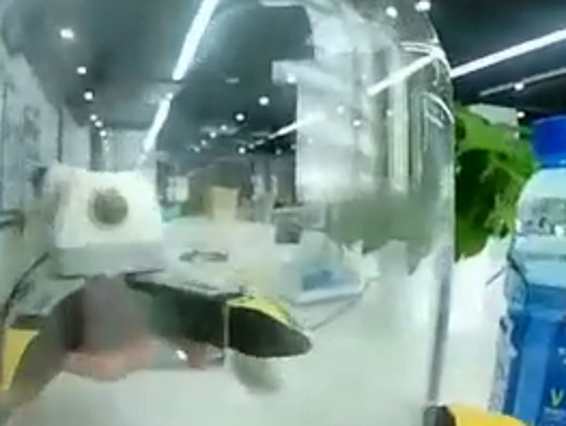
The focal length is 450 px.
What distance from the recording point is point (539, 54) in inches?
157.27

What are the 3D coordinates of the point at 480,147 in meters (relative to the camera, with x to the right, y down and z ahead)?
(0.244, -0.076, 0.517)

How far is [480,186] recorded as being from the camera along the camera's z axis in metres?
0.531

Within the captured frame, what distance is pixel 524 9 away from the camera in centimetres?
332.9

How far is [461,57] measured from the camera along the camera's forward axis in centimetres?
433.2

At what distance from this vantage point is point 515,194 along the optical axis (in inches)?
20.10

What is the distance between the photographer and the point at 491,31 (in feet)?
12.363

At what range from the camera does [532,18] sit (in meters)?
3.423

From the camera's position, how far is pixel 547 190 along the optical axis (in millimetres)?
202

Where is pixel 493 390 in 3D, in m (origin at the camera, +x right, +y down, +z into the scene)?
(0.128, 0.104, 0.236)

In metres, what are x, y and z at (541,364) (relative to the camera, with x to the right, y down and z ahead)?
(0.129, 0.074, 0.190)

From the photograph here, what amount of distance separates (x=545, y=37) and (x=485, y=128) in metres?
4.193

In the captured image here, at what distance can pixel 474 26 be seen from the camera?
3.748 meters
